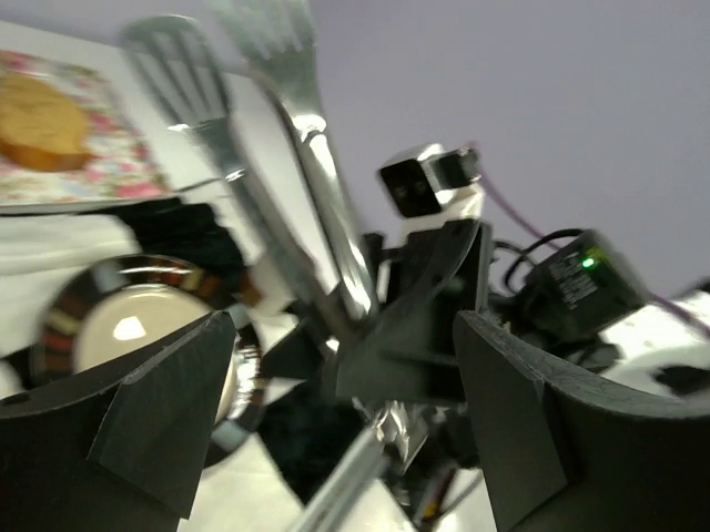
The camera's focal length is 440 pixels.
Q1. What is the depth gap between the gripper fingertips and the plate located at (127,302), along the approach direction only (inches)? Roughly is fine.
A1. 6 inches

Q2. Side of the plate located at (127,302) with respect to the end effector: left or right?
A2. left

